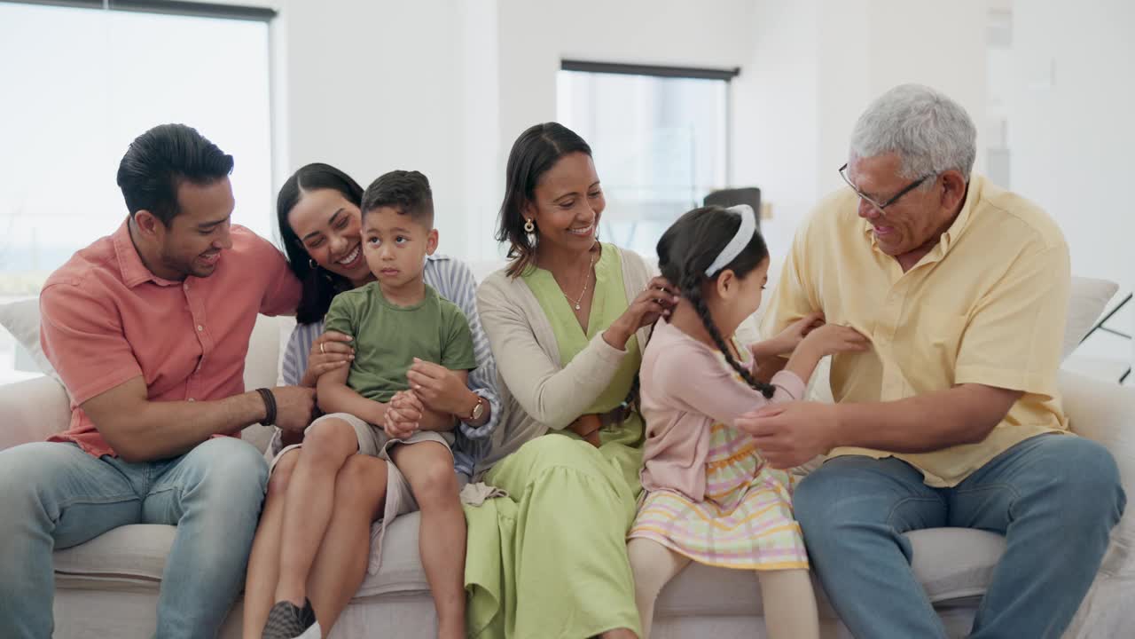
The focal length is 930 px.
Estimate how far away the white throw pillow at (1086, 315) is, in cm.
216.8
